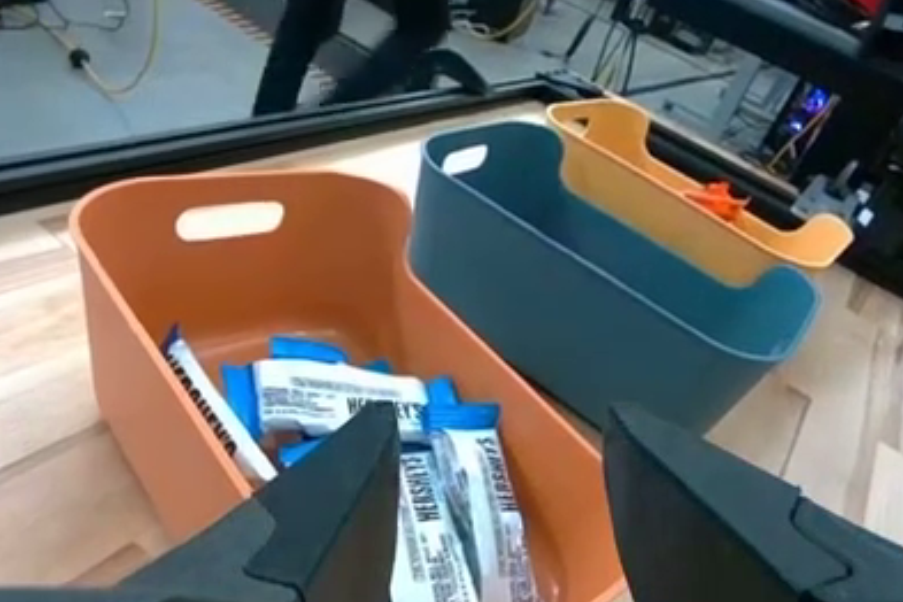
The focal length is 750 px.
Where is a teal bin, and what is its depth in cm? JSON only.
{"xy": [605, 318], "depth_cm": 33.1}
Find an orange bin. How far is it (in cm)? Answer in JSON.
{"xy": [299, 272], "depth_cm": 33.2}
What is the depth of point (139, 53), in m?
2.782
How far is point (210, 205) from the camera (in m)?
0.289
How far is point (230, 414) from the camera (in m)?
0.257
